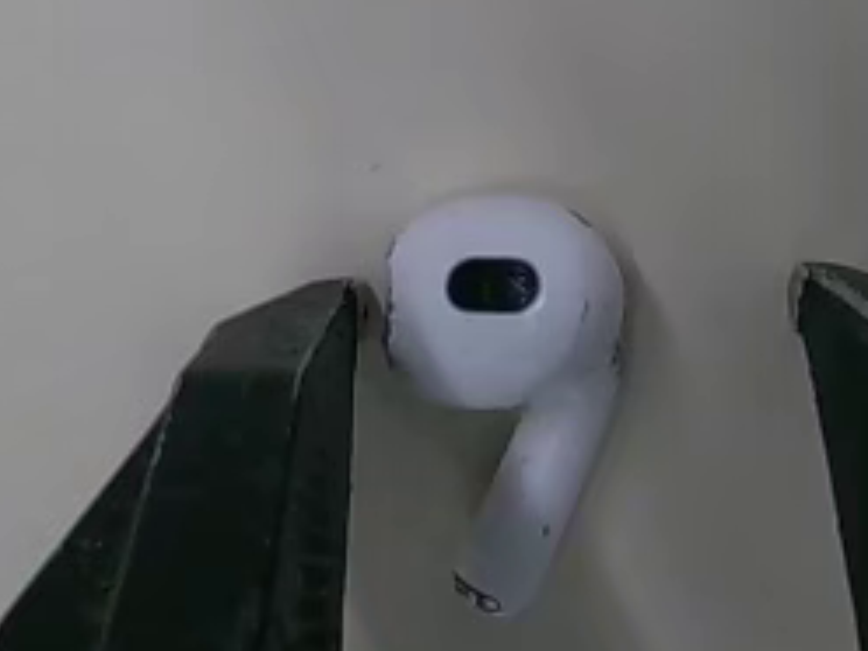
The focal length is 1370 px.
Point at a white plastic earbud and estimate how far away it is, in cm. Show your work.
Location: (509, 295)
Edges: (507, 197), (507, 614)
Apparent size = 614 - 197 = 417 px
True size: about 3.0 cm
Distance = focal length * true size / apparent size = 1370 * 3.0 / 417 = 9.9 cm
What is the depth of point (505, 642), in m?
0.104
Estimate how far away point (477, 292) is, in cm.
9.6
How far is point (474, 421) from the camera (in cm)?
10.2
